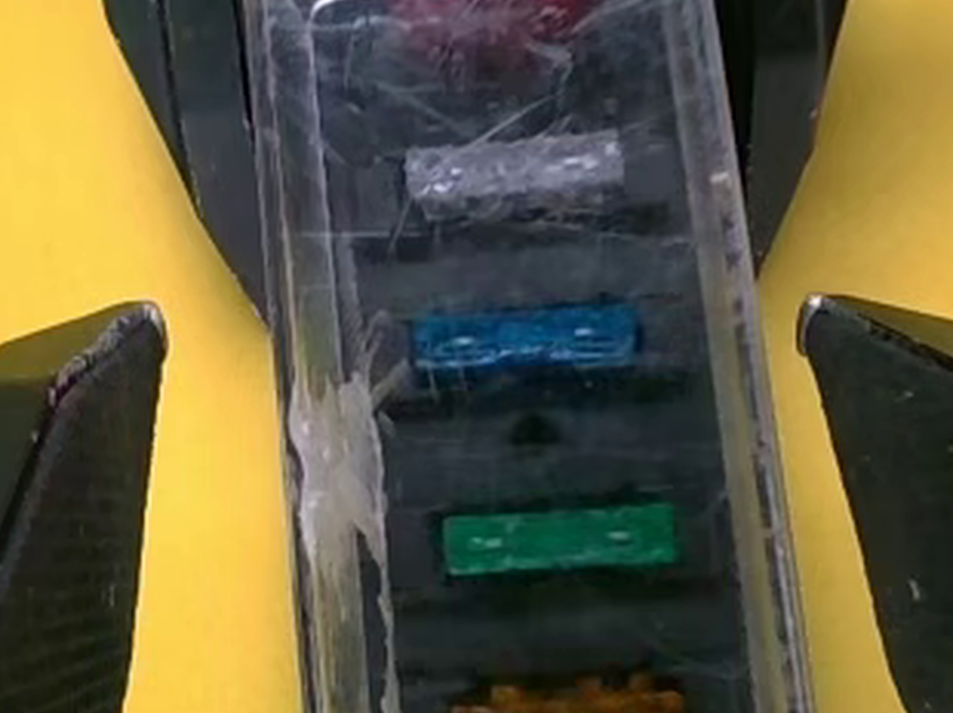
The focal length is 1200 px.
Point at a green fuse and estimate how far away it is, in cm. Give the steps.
Position in the image: (634, 533)
Edges: (443, 546), (674, 534)
Apparent span = sqrt((674 - 443)^2 + (546 - 534)^2) = 231 px
Actual span ≈ 2.0 cm
Distance from the camera = focal length * actual span / apparent span = 1200 * 2.0 / 231 = 10.4 cm
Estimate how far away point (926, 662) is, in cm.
8.8
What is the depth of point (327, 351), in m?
0.112
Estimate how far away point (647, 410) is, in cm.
11.0
